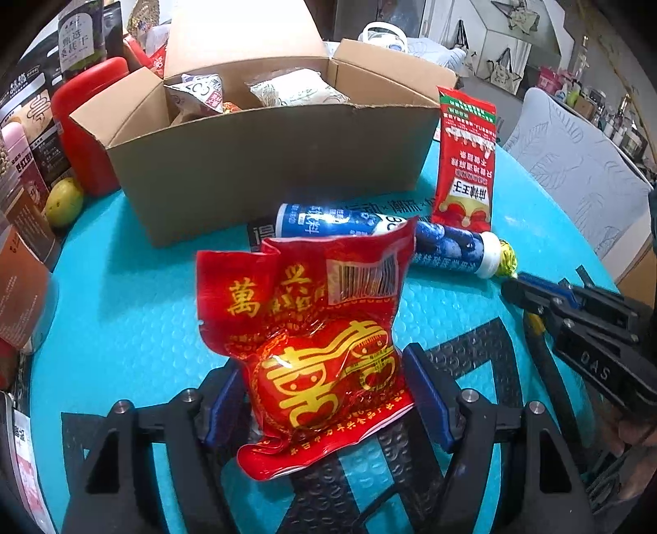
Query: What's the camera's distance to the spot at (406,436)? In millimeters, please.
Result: 99
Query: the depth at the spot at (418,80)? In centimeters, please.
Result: 16.1
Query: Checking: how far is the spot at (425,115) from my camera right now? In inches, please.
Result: 5.6
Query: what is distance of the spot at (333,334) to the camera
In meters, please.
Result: 0.094
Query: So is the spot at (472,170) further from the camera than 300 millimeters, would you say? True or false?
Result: false
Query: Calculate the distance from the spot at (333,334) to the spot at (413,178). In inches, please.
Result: 6.8
